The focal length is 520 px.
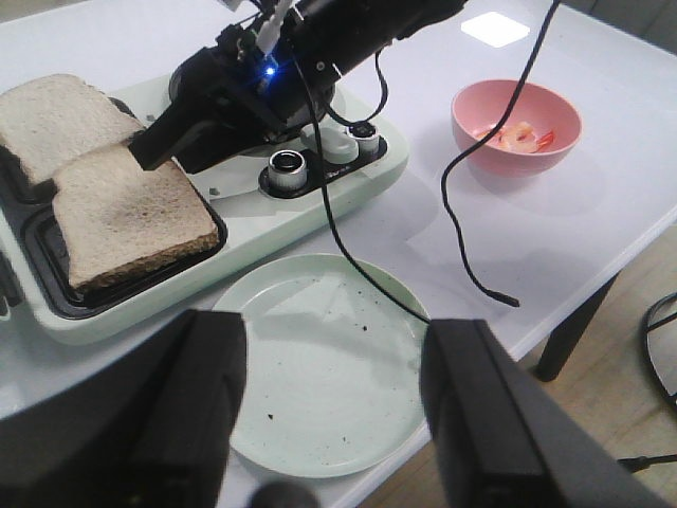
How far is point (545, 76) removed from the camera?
0.707 metres

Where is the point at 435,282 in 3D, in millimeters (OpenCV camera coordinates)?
(87, 47, 470)

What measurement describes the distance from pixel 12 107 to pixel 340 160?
27.8 centimetres

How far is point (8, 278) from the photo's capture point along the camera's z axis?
0.366 meters

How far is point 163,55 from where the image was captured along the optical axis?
699mm

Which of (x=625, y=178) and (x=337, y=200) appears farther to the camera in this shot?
(x=625, y=178)

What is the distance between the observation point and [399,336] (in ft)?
1.393

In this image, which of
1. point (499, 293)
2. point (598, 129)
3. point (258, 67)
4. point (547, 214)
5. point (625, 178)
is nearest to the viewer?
point (258, 67)

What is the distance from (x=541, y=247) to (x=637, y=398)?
98.0 cm

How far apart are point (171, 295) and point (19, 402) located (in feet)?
0.425

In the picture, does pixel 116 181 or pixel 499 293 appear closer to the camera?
pixel 116 181

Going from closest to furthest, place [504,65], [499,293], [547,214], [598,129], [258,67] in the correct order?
[258,67]
[499,293]
[547,214]
[598,129]
[504,65]

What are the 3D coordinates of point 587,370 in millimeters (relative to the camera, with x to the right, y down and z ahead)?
(608, 344, 1281)

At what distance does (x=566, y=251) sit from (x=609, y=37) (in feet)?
1.516

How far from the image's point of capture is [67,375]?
1.292 ft

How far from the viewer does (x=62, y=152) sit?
1.383 ft

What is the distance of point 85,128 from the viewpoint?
42.9cm

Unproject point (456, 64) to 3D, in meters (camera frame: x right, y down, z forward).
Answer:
(0.161, -0.229, 0.719)

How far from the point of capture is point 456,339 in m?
0.104

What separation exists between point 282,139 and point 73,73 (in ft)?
1.135

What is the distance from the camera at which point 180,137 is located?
341 mm

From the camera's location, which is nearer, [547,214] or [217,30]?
[547,214]

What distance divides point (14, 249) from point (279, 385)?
0.226 metres
